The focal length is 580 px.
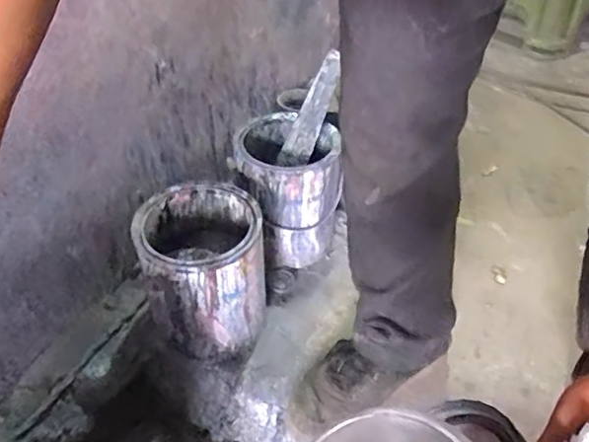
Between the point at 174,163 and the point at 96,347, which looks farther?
the point at 174,163

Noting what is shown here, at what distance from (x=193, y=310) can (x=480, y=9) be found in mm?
479

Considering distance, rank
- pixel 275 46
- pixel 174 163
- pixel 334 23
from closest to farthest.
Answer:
1. pixel 174 163
2. pixel 275 46
3. pixel 334 23

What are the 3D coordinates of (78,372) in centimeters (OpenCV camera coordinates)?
(-30.4, 21.3, 81.3)

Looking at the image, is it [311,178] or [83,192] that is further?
[311,178]

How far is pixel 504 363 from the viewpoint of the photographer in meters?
0.835

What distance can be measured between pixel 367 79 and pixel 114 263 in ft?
1.820

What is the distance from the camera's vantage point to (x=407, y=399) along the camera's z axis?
0.799 m

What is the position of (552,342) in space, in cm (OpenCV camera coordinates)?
(38.6, 18.2, 86.4)

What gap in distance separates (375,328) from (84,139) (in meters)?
0.435

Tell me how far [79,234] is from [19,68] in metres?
0.561

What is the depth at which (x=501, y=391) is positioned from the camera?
0.809 m

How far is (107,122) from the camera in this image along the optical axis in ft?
2.493

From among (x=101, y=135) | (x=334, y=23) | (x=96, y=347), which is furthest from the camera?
(x=334, y=23)

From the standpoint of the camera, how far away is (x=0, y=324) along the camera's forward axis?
73.0 cm

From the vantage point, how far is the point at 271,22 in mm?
1101

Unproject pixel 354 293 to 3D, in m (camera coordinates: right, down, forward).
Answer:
(0.097, 0.117, 0.932)

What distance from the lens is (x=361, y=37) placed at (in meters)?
0.504

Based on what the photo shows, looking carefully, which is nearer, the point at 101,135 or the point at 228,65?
the point at 101,135

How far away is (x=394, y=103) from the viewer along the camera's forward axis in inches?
20.44

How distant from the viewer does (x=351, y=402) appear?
73.0cm

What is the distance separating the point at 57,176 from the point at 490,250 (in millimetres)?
724

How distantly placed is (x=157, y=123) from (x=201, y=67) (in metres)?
0.132
